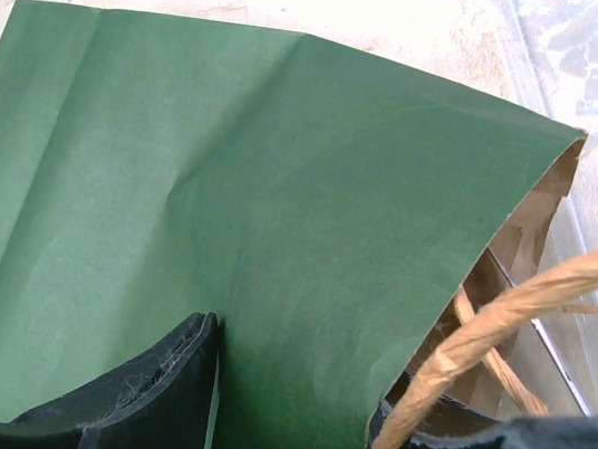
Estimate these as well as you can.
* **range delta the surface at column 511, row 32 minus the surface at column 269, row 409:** 18.2 cm
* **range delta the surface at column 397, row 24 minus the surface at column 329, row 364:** 20.7 cm
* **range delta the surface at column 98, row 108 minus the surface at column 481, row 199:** 11.6 cm
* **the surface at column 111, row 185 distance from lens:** 21.5 cm
